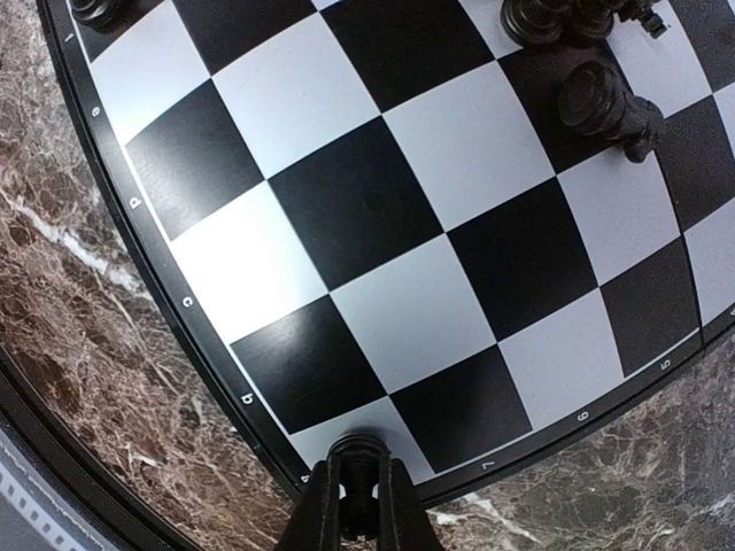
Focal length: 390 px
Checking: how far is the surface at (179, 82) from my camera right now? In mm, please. 87 millimeters
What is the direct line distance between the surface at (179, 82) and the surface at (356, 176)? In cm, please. 5.4 centimeters
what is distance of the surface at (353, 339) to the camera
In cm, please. 9.8 centimeters
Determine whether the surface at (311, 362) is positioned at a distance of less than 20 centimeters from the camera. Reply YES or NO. YES
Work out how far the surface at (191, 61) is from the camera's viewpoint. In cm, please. 8.6 centimeters
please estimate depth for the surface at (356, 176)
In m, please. 0.089 meters
